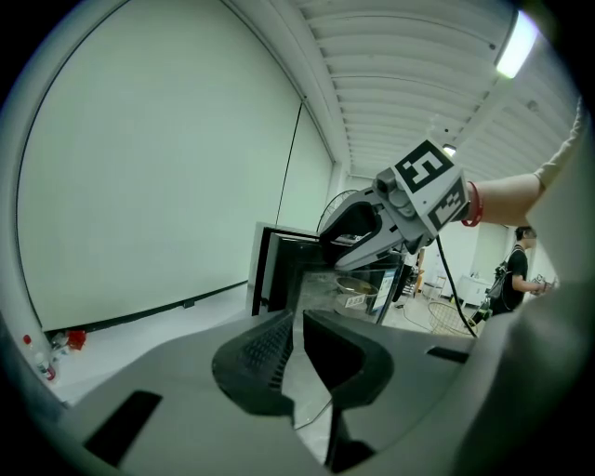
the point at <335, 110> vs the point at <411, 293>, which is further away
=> point at <411, 293>
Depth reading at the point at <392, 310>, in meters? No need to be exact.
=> 2.0
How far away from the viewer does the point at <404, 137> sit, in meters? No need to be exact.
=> 1.7
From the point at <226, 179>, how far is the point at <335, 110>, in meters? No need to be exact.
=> 1.9
